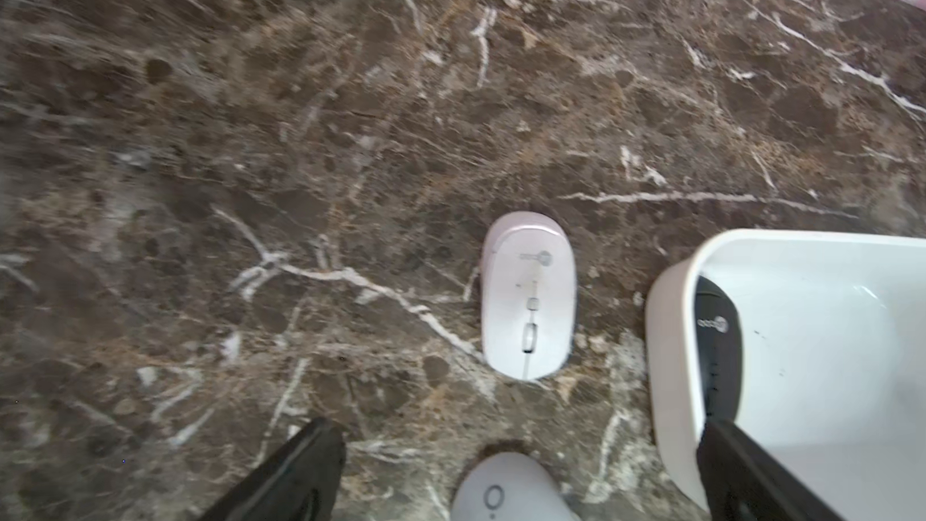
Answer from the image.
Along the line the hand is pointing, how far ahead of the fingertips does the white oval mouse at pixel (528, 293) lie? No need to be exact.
12 cm along the approach axis.
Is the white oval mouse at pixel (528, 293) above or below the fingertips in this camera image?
The white oval mouse at pixel (528, 293) appears above the fingertips in the camera image.
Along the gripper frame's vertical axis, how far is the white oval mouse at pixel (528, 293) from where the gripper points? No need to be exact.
The gripper should go 5 cm down.
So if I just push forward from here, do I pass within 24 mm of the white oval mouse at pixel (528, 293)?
No
